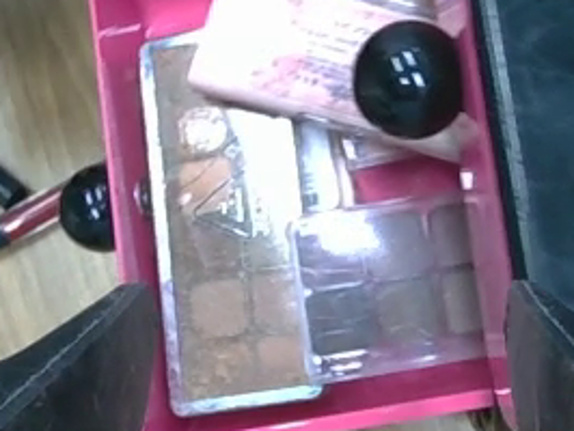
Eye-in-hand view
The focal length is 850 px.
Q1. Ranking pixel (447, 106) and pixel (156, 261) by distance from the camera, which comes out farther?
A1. pixel (156, 261)

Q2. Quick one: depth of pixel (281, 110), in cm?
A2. 27.5

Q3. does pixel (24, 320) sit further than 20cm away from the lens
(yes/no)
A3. Yes.

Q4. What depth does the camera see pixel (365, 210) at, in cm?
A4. 26.9

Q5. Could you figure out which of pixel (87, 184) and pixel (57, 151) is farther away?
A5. pixel (57, 151)

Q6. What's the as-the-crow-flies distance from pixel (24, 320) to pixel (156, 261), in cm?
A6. 11.2

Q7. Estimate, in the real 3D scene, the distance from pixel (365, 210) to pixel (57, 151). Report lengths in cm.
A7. 17.5

